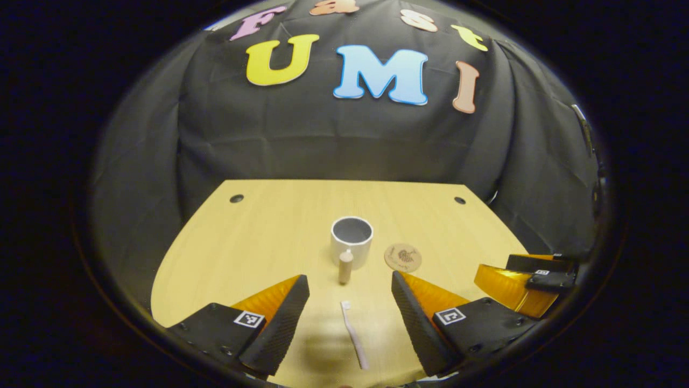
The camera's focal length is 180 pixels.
pixel (420, 85)/the light wooden table at pixel (258, 237) farther from lens	Pixel (420, 85)
more distant of the round brown coaster at pixel (402, 257) / pixel (246, 196)	Pixel (246, 196)
pixel (354, 283) depth from viewpoint	31.1 cm
camera range to pixel (364, 178)	79.0 cm
shallower of pixel (395, 120) and pixel (314, 230)	Pixel (314, 230)
pixel (237, 300) depth estimate	22.7 cm
range the light wooden table at pixel (258, 237) to the round brown coaster at pixel (402, 257)	37.4 cm
pixel (246, 196) to pixel (354, 283) straight line	51.5 cm
